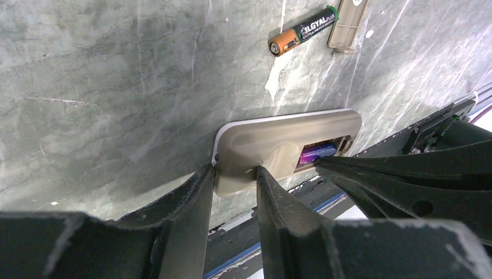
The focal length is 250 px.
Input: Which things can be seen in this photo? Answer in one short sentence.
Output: A pale handheld device, a loose battery, a purple battery, a small cover and black gripper fingers are on or above a grey surface.
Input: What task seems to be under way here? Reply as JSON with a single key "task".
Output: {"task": "changing the batteries in a handheld device"}
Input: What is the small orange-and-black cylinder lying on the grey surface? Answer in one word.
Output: Battery
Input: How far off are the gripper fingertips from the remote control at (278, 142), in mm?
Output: About 31 mm.
